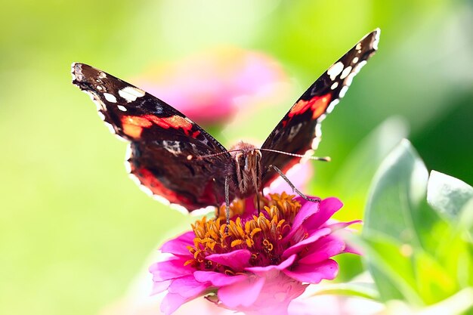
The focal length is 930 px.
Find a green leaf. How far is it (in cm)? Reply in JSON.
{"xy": [397, 195], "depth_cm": 14.1}
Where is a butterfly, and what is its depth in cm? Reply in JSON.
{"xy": [196, 151], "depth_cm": 16.9}
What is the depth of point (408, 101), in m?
0.23
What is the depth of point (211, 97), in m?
0.24
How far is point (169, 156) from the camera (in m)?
0.17
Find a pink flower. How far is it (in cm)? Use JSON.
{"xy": [216, 84], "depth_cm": 24.8}
